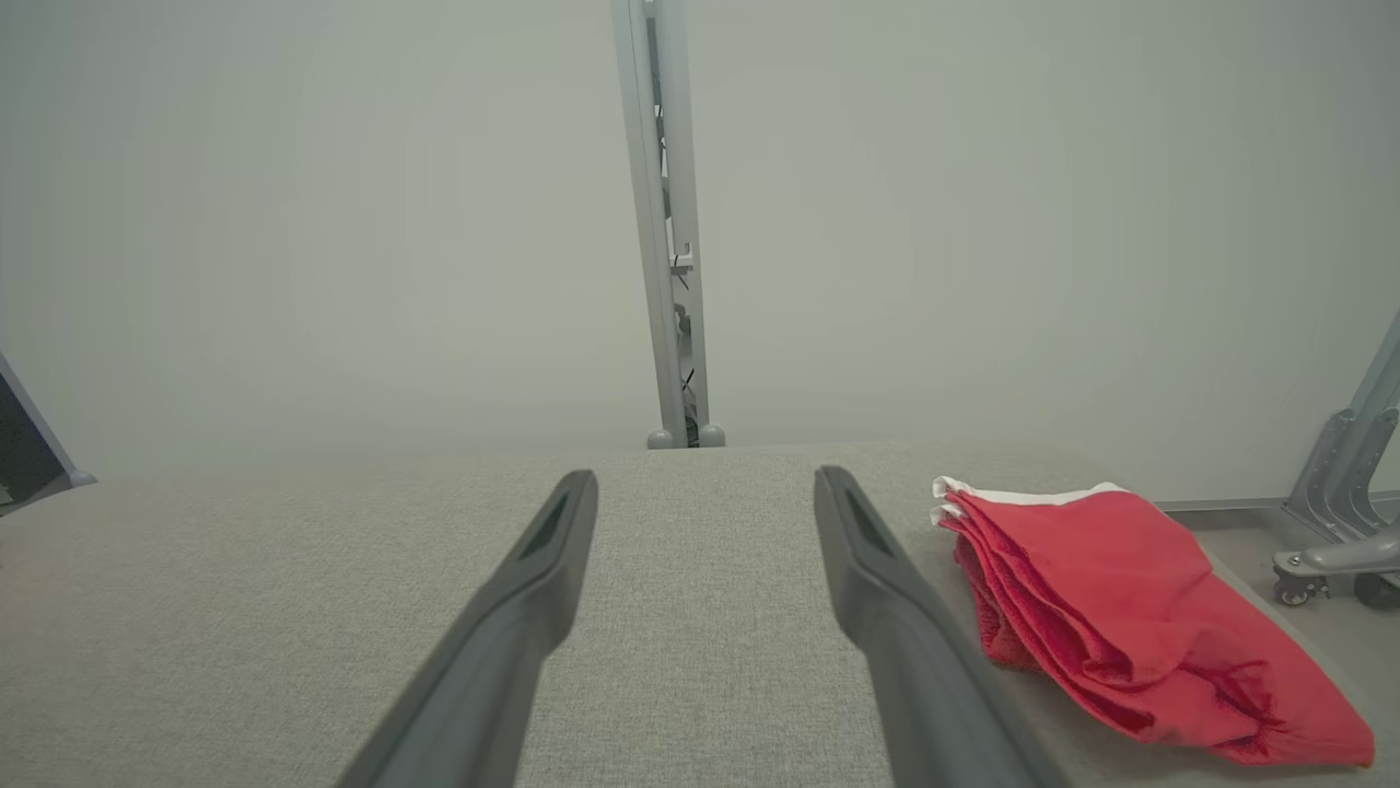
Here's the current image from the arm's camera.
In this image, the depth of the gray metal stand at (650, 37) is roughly sixty centimetres.
